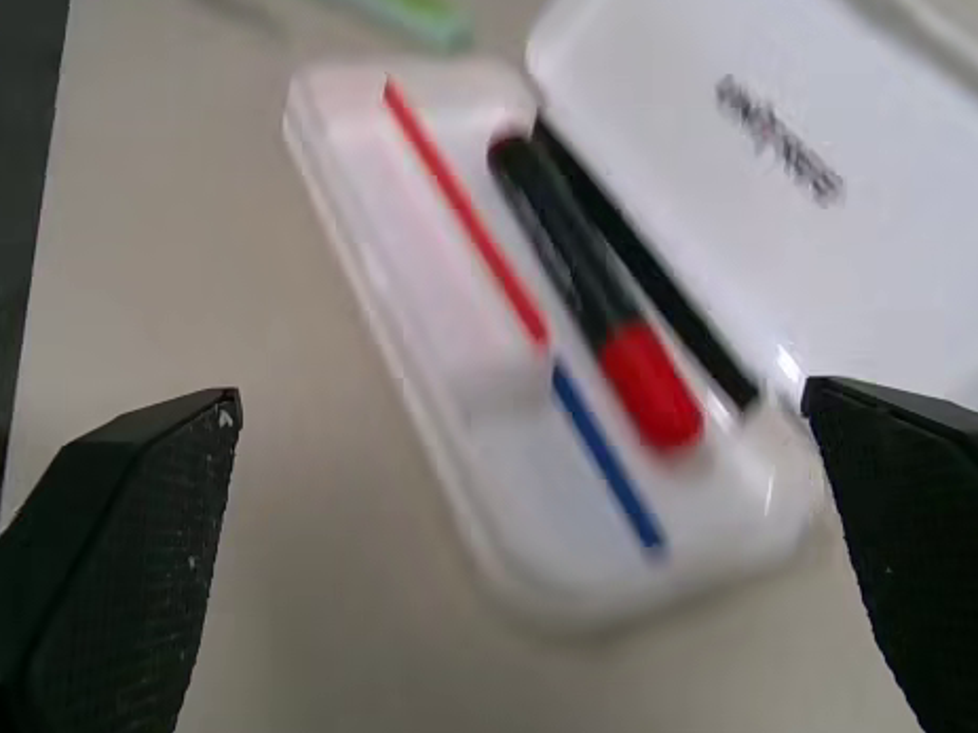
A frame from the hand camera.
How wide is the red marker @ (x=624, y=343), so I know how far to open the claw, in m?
It measures about 0.018 metres.
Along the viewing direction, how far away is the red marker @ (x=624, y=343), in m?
It's 0.245 metres away.
